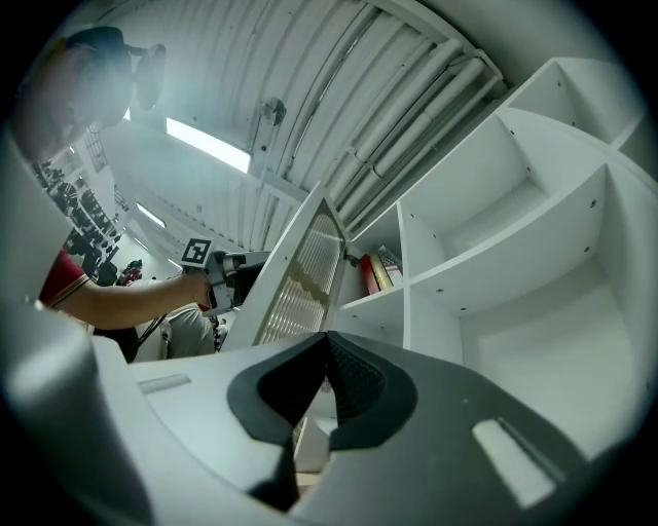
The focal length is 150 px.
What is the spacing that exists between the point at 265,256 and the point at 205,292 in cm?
14.0

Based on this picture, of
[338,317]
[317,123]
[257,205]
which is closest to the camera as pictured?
[338,317]

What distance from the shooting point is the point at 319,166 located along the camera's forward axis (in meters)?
1.42

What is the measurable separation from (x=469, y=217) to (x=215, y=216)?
324.0 centimetres

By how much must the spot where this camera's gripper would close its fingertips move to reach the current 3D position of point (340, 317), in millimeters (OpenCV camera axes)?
(41, 139, 367)

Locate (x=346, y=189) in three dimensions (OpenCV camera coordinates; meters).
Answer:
(0.173, -0.691, 1.501)

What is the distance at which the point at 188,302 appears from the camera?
23.4 centimetres

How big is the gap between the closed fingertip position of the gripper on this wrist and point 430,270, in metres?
0.24

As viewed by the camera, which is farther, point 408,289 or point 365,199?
point 365,199

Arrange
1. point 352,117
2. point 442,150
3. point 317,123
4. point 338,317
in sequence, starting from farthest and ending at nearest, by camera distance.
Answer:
1. point 317,123
2. point 352,117
3. point 442,150
4. point 338,317

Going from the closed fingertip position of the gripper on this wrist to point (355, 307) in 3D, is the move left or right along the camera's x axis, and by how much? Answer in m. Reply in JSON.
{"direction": "right", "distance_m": 0.078}

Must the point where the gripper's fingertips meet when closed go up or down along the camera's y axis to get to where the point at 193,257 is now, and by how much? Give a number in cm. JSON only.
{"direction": "up", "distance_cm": 5.3}

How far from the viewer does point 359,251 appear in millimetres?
680

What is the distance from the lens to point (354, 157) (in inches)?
37.04

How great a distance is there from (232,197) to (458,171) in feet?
8.15

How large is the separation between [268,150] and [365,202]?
1044 mm

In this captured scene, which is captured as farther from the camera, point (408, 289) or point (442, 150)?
point (442, 150)

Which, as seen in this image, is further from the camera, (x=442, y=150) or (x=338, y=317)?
(x=442, y=150)

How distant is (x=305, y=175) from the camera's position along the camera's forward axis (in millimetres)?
1518

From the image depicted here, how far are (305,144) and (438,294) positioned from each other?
157.9cm

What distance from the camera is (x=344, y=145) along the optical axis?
3.934ft

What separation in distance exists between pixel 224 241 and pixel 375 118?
10.429 feet

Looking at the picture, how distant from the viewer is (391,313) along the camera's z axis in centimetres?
39.7

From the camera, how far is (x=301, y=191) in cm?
162.5

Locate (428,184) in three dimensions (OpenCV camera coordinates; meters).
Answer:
(0.298, -0.222, 0.401)

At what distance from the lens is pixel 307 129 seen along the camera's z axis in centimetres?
116.1

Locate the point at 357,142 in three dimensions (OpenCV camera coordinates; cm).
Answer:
(23.6, -99.8, 115.6)
